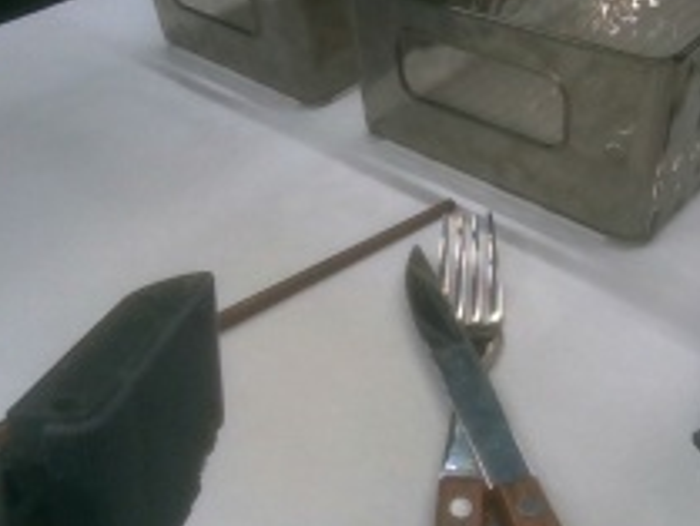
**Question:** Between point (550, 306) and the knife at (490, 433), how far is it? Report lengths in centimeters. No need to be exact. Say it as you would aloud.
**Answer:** Six centimetres.

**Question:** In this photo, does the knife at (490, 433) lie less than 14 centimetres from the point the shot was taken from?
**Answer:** Nope.

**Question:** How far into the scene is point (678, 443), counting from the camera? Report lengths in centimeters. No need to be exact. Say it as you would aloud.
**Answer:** Twenty centimetres.

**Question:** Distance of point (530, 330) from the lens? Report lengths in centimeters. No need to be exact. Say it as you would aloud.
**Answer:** Twenty-five centimetres.

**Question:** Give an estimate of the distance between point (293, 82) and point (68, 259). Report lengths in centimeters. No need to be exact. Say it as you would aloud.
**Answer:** Fifteen centimetres.

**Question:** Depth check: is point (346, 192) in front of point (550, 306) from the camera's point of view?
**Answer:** Nope.

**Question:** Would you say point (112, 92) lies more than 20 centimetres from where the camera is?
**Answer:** Yep.

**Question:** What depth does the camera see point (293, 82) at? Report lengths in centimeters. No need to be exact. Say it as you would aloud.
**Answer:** Thirty-eight centimetres.

